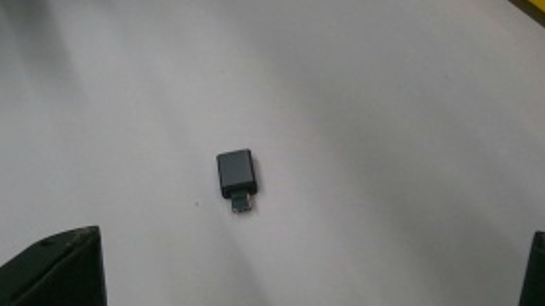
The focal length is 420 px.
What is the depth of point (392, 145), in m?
0.181
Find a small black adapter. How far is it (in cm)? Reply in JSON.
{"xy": [236, 164], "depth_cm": 17.3}
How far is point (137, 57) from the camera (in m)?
0.220
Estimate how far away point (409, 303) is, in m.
0.149
